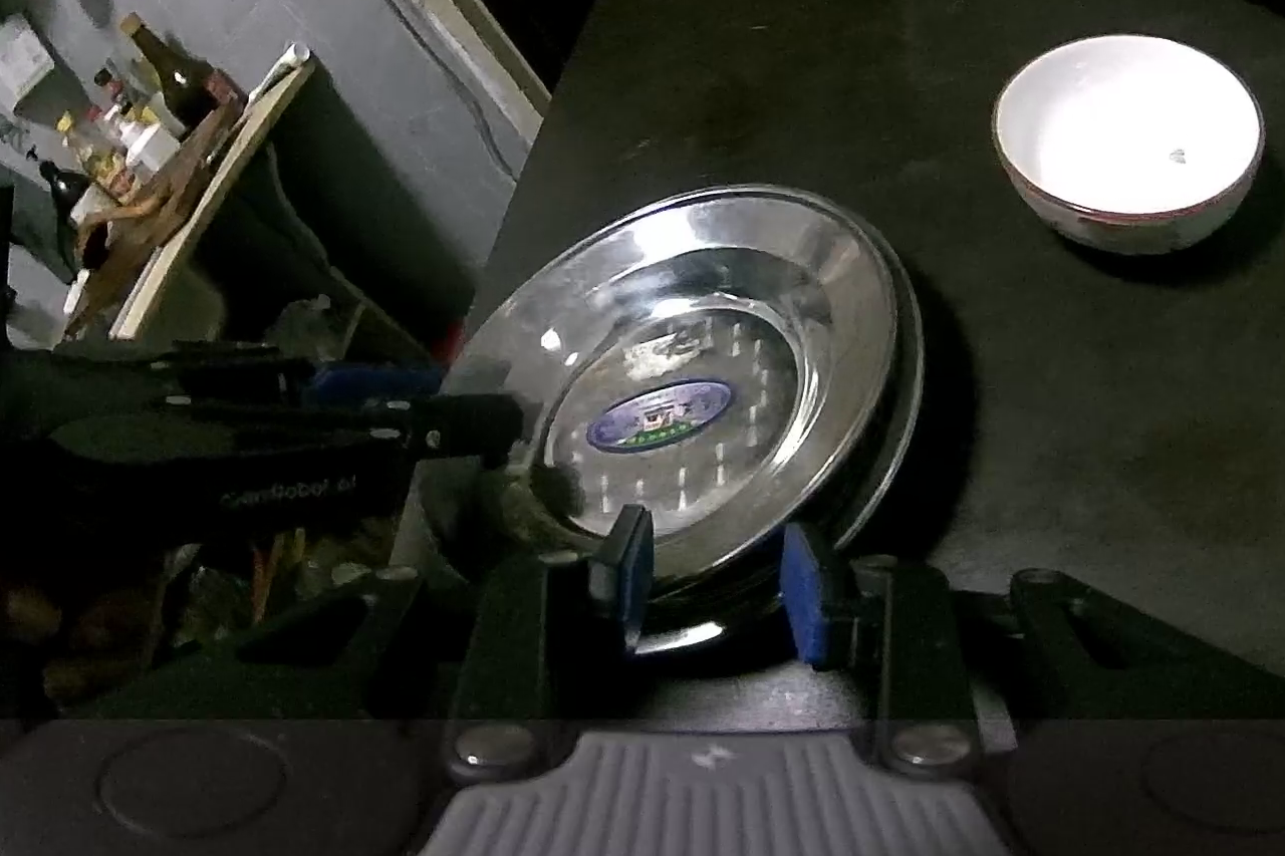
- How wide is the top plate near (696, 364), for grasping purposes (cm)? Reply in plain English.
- To fit around the top plate near (696, 364), the fingers should spread 11.6 centimeters.
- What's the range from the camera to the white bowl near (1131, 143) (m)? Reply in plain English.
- The white bowl near (1131, 143) sits 0.211 meters from the camera.
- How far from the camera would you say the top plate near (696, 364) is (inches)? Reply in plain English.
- The estimated depth of the top plate near (696, 364) from the camera is 8.3 inches.
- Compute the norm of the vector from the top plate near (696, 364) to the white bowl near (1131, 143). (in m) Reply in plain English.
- Measured in 3D, the distance from the top plate near (696, 364) to the white bowl near (1131, 143) is 0.160 meters.
